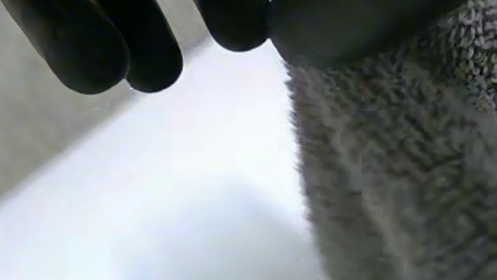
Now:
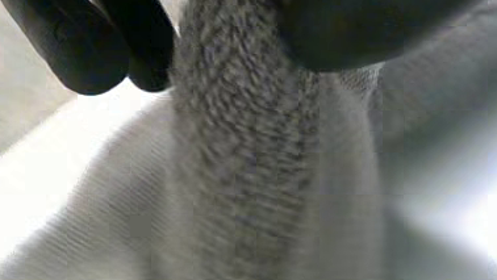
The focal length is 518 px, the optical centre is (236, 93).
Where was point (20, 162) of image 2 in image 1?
[109, 144]
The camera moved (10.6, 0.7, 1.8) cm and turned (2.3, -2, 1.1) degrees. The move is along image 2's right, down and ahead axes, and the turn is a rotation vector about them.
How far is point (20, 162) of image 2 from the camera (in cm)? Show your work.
Match in image 1: (109, 144)
Lens distortion: small
Corrected for the turn = (109, 144) rotated by (-2.3, 2, -1.1) degrees = (129, 167)
Disparity in x = 129 - 20 = 109 px
Pixels from centre = 129 - 236 = -107 px
Depth = (focal length * move right - pixels from centre * move ahead) / disparity = (518 * 10.6 - (-107) * 1.8) / 109 = (5490.8 - (-192.6)) / 109 = 5683.4 / 109 = 52.1 cm
